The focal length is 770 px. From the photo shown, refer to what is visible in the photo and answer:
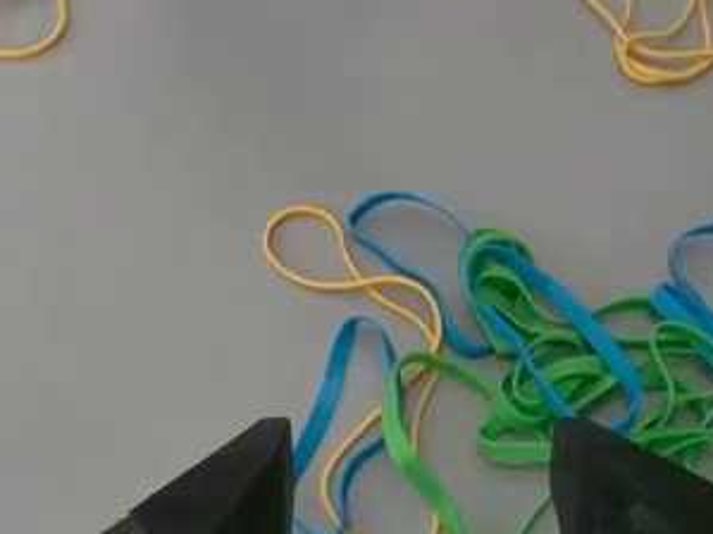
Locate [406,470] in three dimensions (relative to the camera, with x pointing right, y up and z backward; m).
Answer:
(0.015, -0.061, -0.227)

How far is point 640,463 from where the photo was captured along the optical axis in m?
0.087

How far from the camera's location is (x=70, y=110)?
0.322 meters

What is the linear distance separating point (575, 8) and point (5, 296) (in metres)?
0.264

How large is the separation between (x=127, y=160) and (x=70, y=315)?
7.1 cm

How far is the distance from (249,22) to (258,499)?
30.0cm

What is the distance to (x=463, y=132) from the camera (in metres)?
0.308

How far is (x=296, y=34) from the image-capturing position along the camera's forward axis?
343mm

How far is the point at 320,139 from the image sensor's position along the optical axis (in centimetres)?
30.9

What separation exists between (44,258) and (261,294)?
0.270 ft

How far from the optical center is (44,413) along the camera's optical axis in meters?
0.247

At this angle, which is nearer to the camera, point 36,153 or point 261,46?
point 36,153

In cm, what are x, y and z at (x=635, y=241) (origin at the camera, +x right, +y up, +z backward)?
(10.0, 0.9, -27.8)

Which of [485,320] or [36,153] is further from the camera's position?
[36,153]

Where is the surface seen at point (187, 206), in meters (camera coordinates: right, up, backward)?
(-0.064, 0.023, -0.292)

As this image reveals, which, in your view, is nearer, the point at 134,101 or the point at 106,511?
the point at 106,511

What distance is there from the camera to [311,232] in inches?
11.17

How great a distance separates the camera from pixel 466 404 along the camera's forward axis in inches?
9.62

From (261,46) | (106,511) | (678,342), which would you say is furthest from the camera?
(261,46)

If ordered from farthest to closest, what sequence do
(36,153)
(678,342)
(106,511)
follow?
1. (36,153)
2. (678,342)
3. (106,511)

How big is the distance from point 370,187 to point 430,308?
0.057 meters

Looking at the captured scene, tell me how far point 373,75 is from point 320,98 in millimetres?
25

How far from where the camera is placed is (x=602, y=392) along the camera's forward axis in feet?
0.767
